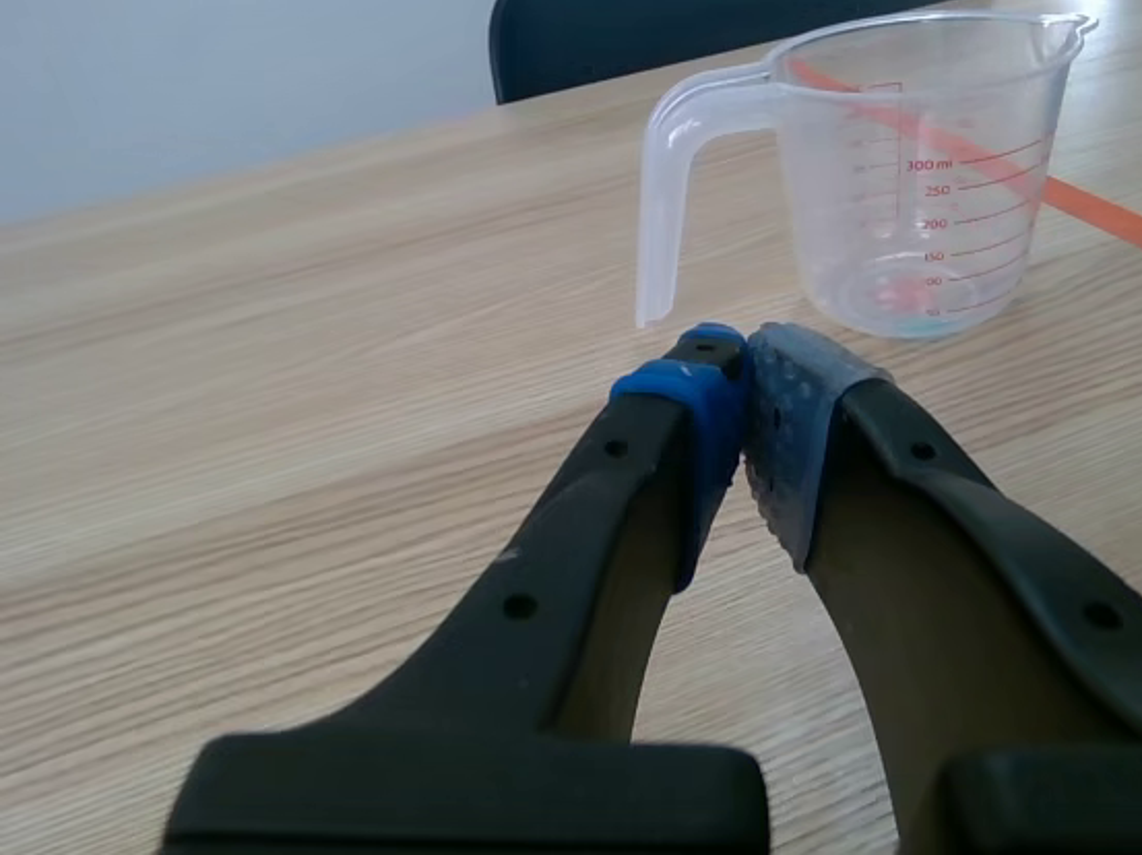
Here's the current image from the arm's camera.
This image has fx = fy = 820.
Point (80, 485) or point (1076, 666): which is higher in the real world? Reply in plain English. Point (1076, 666) is higher.
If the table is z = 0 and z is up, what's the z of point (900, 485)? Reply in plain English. It's 3 inches up.
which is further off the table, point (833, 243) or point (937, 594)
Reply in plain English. It's point (937, 594).
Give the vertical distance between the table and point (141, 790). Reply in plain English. Its height is 0 inches.
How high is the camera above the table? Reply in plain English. The camera is at 6 inches.
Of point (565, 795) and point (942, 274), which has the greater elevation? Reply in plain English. It's point (565, 795).
